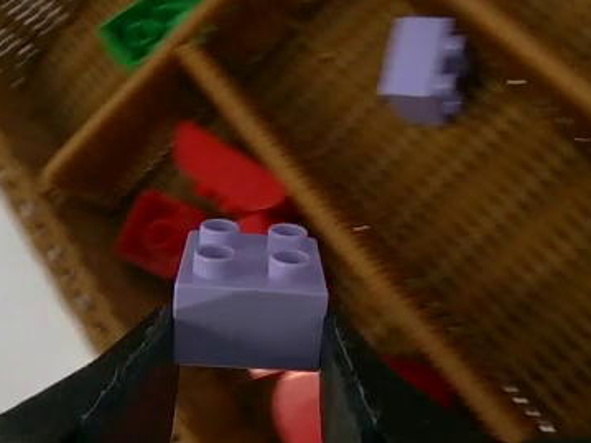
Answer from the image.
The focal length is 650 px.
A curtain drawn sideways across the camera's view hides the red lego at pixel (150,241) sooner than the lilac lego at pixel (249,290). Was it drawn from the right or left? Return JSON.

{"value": "left"}

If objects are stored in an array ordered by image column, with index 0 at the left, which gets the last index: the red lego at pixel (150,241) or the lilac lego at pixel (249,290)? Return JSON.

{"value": "the lilac lego"}

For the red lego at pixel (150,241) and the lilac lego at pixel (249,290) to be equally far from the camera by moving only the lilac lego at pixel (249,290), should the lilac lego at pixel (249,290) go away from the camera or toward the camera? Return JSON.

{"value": "away from the camera"}

